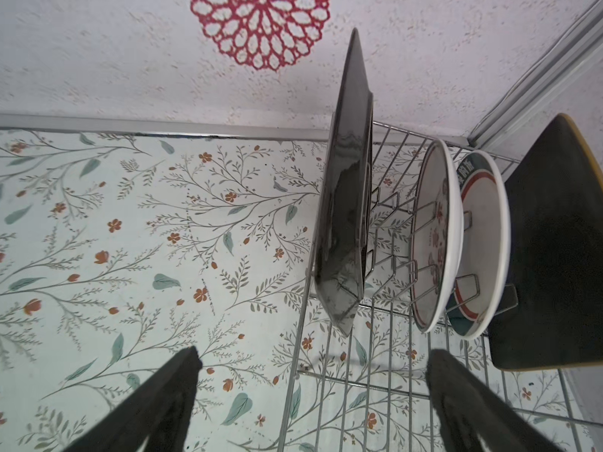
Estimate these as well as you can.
Prompt: Camera-to-pixel [409, 425] range? Report lengths in metres. Just the number.
Response: 0.293

Prompt: Is pixel [412, 218] more distant from the camera than 0.2 m? Write 1 for yes and 0 for no.
Response: 1

Prompt: Report the point-to-point distance between pixel [40, 291] and pixel [412, 218]. Report lengths in metres. Just the number.
Response: 0.476

Prompt: What's the distance from my viewpoint to pixel [591, 298]? Report lengths in metres. Just the number.
Response: 0.186

Prompt: Estimate how far from the lens pixel [55, 425] is. Report lengths in metres. Just the number.
Response: 0.260

Prompt: From where this photo was taken, how far away is pixel [40, 291]? Report lengths in metres. Just the number.
Response: 0.302

